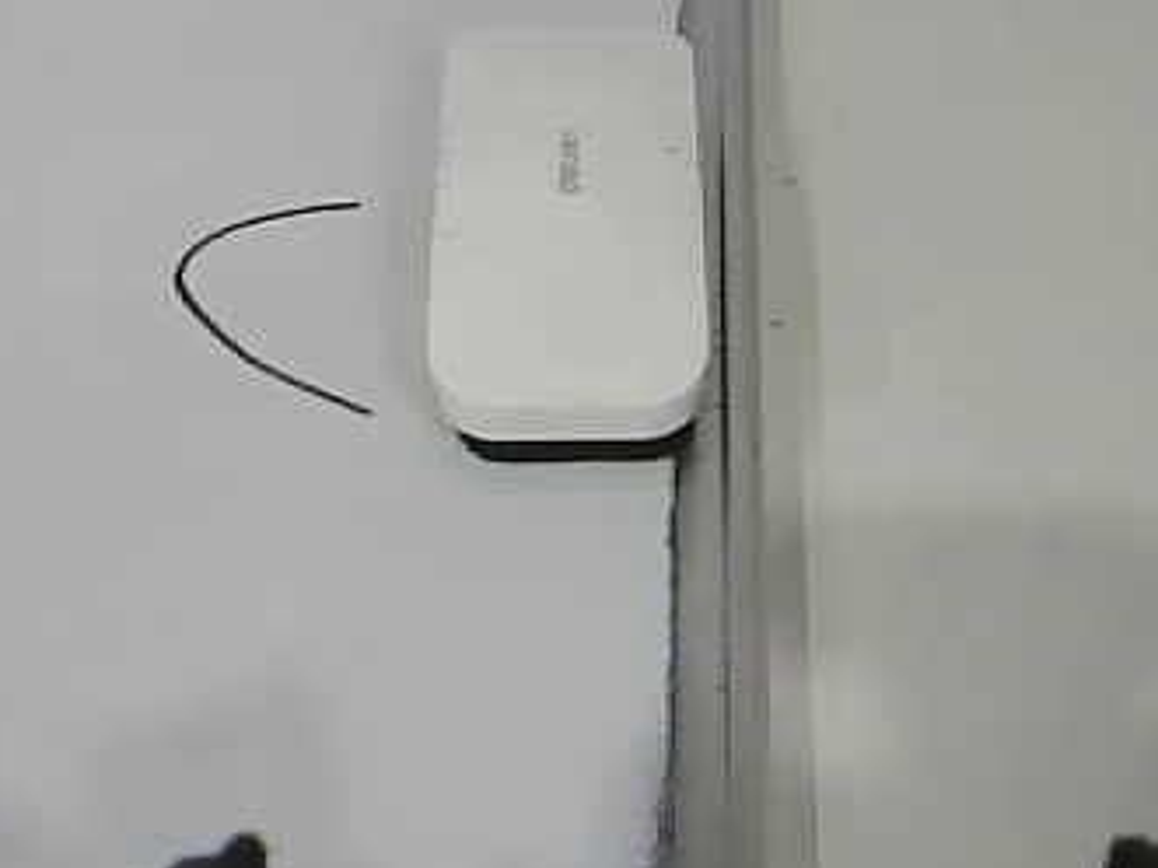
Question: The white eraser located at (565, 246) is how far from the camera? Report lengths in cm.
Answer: 38.1

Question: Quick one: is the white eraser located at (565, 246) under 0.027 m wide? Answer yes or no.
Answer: No

